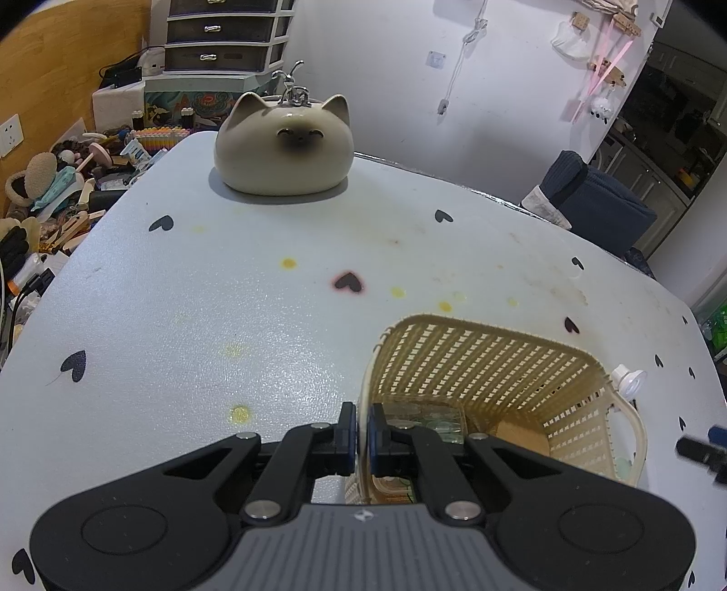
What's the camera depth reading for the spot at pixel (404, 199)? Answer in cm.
44.2
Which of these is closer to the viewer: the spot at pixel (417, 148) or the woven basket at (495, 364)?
woven basket at (495, 364)
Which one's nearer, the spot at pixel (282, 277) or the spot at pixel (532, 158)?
spot at pixel (282, 277)
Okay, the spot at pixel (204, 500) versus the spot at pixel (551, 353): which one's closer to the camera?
spot at pixel (204, 500)
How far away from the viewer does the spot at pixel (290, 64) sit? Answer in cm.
83.9
